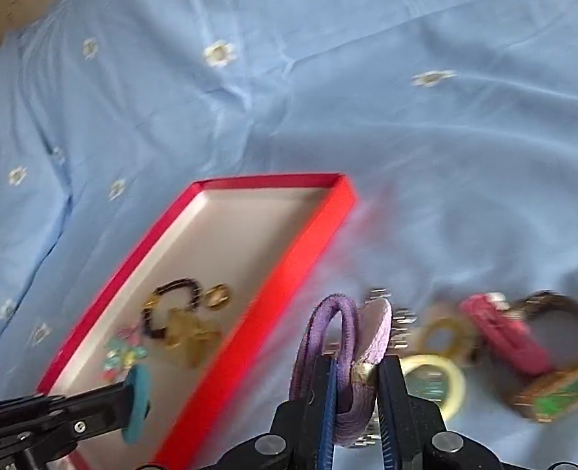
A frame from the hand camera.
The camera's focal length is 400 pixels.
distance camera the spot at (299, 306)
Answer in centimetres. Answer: Around 25.8 centimetres.
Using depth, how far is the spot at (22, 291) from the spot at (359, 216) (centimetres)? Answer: Roughly 75.5 centimetres.
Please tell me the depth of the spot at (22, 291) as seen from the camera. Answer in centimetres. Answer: Estimated at 70.1 centimetres.
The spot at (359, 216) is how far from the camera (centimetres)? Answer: Roughly 29.4 centimetres from the viewpoint.
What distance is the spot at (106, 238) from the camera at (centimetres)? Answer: Approximately 59.3 centimetres.
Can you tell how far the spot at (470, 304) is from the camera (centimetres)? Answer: 17.8 centimetres from the camera.
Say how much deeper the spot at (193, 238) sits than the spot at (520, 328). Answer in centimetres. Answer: About 24.9 centimetres further away.
